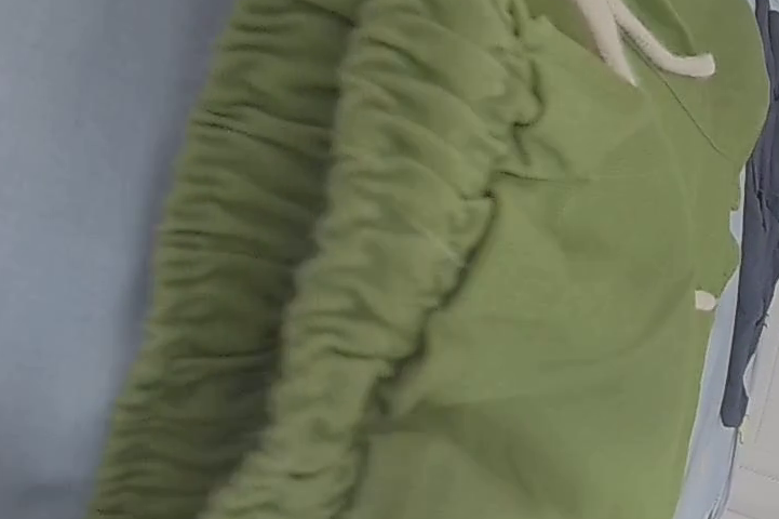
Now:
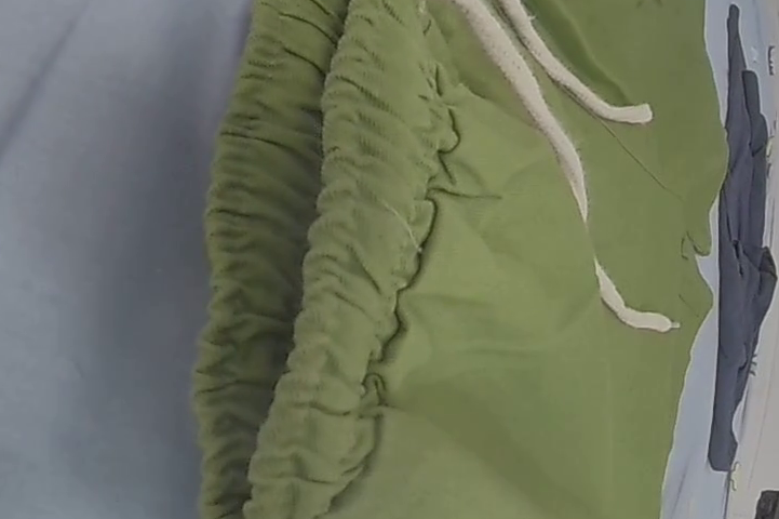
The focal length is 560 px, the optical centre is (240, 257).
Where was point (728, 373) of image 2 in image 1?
[745, 329]
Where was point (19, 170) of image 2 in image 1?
out of view
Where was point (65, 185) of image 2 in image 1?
out of view
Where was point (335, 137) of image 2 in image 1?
[351, 124]
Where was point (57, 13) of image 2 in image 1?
out of view
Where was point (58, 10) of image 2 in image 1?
out of view
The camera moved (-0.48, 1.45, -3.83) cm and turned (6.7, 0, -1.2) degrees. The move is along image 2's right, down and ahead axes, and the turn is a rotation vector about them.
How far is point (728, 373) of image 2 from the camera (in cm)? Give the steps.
Match in image 1: (745, 329)
Lens distortion: too large to triangulate
Depth ≈ 52.8 cm
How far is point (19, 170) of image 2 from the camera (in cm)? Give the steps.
Match in image 1: out of view, so can't triangulate
Depth ≈ 10.2 cm
